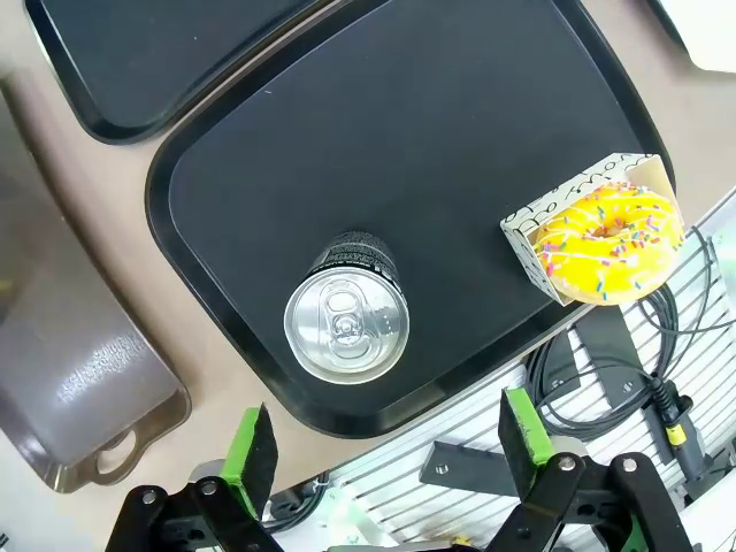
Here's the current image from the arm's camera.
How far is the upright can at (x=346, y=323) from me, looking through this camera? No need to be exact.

Approximately 17 cm.

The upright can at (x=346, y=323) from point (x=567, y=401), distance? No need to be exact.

Estimated: 42 cm.

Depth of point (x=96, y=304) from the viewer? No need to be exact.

29 cm, roughly.

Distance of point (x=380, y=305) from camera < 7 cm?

no

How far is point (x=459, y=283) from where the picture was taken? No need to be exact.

Roughly 28 cm from the viewpoint.

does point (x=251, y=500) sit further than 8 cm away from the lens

yes

